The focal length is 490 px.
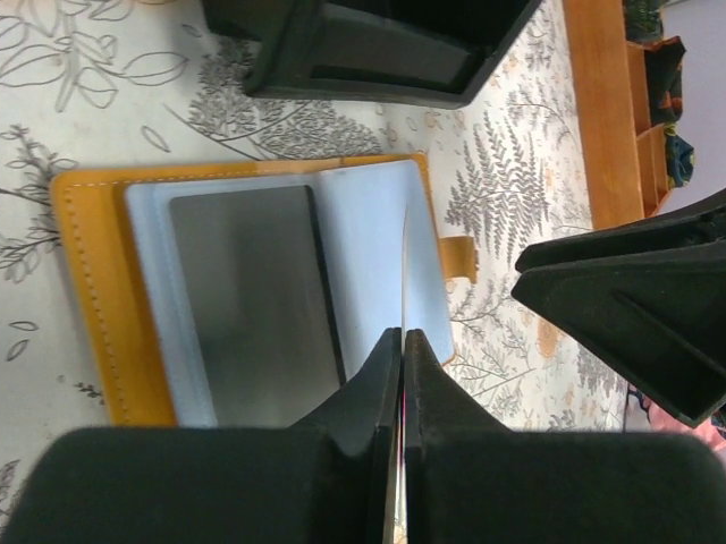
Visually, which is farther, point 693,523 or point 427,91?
point 427,91

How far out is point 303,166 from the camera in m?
0.179

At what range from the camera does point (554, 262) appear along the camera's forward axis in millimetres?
196

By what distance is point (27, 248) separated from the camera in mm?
119

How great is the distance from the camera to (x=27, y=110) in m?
0.120

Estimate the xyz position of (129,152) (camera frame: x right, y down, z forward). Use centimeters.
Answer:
(-6.2, -3.2, 13.7)

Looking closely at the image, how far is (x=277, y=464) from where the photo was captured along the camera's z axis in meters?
0.033

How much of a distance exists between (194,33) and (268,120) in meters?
0.034

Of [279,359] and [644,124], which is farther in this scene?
[644,124]

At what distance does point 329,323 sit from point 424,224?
73 mm

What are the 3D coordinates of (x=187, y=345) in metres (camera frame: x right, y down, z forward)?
(-0.047, 0.020, 0.136)

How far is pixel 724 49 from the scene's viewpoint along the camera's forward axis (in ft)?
2.064

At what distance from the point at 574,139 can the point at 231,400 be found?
40.8 centimetres

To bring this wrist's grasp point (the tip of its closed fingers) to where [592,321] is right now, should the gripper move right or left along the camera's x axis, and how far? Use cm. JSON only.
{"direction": "right", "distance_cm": 7.2}

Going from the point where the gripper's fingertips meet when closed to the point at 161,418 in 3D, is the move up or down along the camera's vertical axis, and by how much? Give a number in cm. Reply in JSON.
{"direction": "down", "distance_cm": 1.9}

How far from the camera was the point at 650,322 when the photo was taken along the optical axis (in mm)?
165

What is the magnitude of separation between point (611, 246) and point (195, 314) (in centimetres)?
15.7

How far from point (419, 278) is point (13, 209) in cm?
14.6

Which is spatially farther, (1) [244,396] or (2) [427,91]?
(2) [427,91]

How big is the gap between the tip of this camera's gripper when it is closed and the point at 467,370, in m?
0.134

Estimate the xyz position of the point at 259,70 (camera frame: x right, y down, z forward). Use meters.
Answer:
(-0.027, -0.053, 0.131)

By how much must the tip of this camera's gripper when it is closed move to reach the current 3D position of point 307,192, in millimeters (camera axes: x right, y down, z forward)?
(-31, -48, 22)

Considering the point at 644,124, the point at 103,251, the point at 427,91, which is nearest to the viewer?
the point at 103,251

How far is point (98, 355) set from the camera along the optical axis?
0.124 metres

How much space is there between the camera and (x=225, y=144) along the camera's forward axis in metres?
0.159

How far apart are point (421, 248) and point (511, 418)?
0.512 feet

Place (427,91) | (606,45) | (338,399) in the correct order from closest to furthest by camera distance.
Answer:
(338,399)
(427,91)
(606,45)
